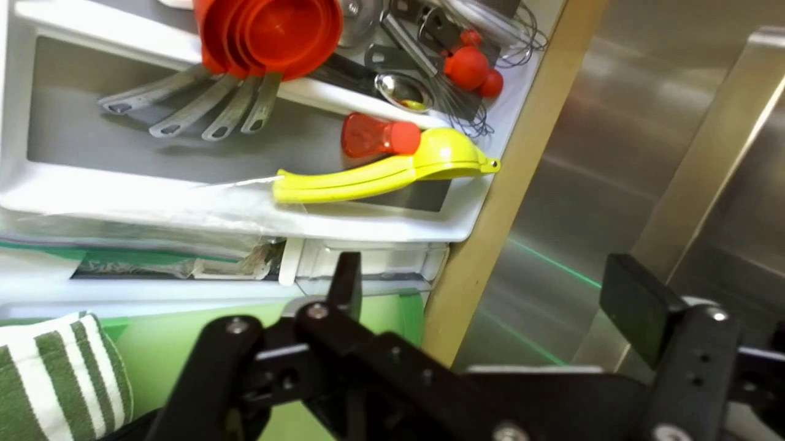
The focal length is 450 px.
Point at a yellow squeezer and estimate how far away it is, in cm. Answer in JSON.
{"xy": [448, 158], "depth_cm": 43.8}
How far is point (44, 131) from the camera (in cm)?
30.0
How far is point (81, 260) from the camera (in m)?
0.340
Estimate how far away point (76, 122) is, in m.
0.307
